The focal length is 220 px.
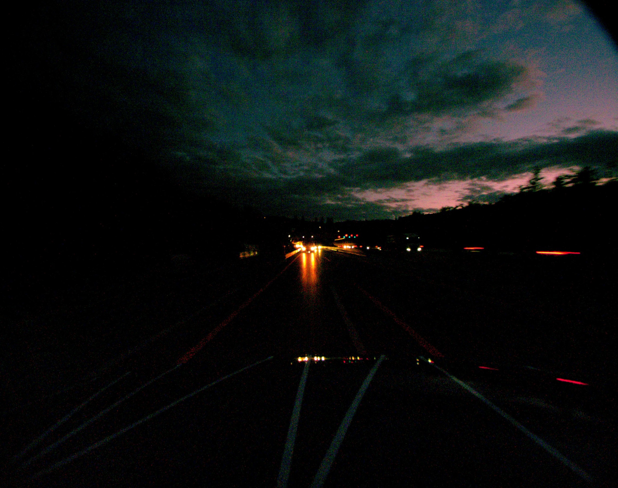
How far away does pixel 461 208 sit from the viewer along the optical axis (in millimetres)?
68877

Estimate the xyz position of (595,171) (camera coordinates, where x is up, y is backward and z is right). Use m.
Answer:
(11.82, -34.16, 44.91)

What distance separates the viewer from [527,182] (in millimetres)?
46194

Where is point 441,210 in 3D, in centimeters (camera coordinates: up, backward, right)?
(1179, -7210, 4354)

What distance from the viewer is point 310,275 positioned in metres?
11.8

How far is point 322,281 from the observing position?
983cm

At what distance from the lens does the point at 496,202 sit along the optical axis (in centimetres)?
5721

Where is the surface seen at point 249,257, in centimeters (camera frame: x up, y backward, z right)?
(-161, -3052, -846)

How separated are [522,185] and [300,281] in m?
61.8

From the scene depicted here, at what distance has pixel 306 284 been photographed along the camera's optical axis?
9090mm

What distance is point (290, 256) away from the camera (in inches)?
1157

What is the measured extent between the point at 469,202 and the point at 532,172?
19.0 metres

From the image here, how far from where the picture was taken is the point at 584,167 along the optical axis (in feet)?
121

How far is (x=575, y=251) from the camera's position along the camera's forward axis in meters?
17.5

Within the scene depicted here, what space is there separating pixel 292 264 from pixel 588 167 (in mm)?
54002
